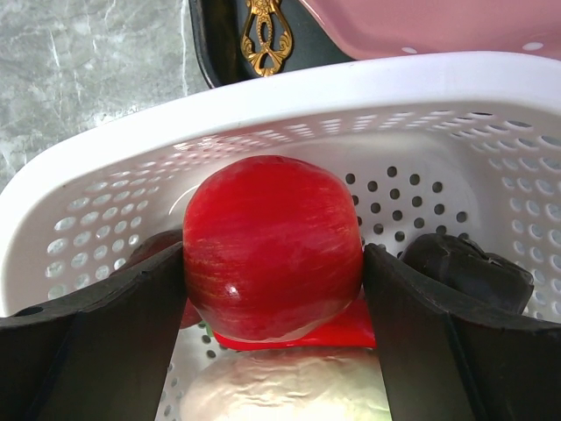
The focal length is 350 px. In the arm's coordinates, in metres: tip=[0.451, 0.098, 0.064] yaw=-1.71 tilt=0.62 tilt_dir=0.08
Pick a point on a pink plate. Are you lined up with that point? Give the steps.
Pink plate: pixel (366, 28)
Going straight down, the gripper lands at: (274, 251)
Error right in the image: about 0.035 m
Error up in the image: about 0.093 m
Image right, in the arm's axes = (cos(yaw), sin(yaw)) = (cos(-1.71), sin(-1.71)) = (-0.139, -0.990)
Image up, in the arm's axes = (-sin(yaw), cos(yaw)) = (0.990, -0.139)
Move = error right * image right + error up * image up = 0.035 * (-0.139, -0.990) + 0.093 * (0.990, -0.139) = (0.087, -0.048) m
New position = tip + move = (0.451, 0.098) + (0.087, -0.048) = (0.538, 0.050) m
Distance to move = sqrt(0.087^2 + (-0.048)^2) = 0.099 m
Lined up (within 0.02 m)? 0.099 >= 0.02, so no
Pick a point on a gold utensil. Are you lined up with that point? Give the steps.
Gold utensil: pixel (261, 17)
Going straight down, the gripper lands at: (274, 251)
Error right in the image: about -0.013 m
Error up in the image: about 0.102 m
Image right, in the arm's axes = (cos(yaw), sin(yaw)) = (cos(-1.71), sin(-1.71)) = (-0.139, -0.990)
Image up, in the arm's axes = (-sin(yaw), cos(yaw)) = (0.990, -0.139)
Move = error right * image right + error up * image up = -0.013 * (-0.139, -0.990) + 0.102 * (0.990, -0.139) = (0.103, -0.001) m
New position = tip + move = (0.451, 0.098) + (0.103, -0.001) = (0.554, 0.097) m
Distance to move = sqrt(0.103^2 + (-0.001)^2) = 0.103 m
Lined up (within 0.02 m)? 0.103 >= 0.02, so no
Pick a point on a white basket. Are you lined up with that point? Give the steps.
White basket: pixel (444, 139)
Going straight down, the gripper lands at: (274, 251)
Error right in the image: about 0.075 m
Error up in the image: about 0.045 m
Image right, in the arm's axes = (cos(yaw), sin(yaw)) = (cos(-1.71), sin(-1.71)) = (-0.139, -0.990)
Image up, in the arm's axes = (-sin(yaw), cos(yaw)) = (0.990, -0.139)
Move = error right * image right + error up * image up = 0.075 * (-0.139, -0.990) + 0.045 * (0.990, -0.139) = (0.034, -0.081) m
New position = tip + move = (0.451, 0.098) + (0.034, -0.081) = (0.485, 0.017) m
Distance to move = sqrt(0.034^2 + (-0.081)^2) = 0.088 m
Lined up (within 0.02 m)? 0.088 >= 0.02, so no
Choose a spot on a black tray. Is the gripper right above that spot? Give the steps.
Black tray: pixel (216, 19)
Going straight down, the gripper lands at: (274, 251)
Error right in the image: about -0.032 m
Error up in the image: about 0.100 m
Image right, in the arm's axes = (cos(yaw), sin(yaw)) = (cos(-1.71), sin(-1.71)) = (-0.139, -0.990)
Image up, in the arm's axes = (-sin(yaw), cos(yaw)) = (0.990, -0.139)
Move = error right * image right + error up * image up = -0.032 * (-0.139, -0.990) + 0.100 * (0.990, -0.139) = (0.103, 0.018) m
New position = tip + move = (0.451, 0.098) + (0.103, 0.018) = (0.554, 0.116) m
Distance to move = sqrt(0.103^2 + 0.018^2) = 0.105 m
Lined up (within 0.02 m)? 0.105 >= 0.02, so no
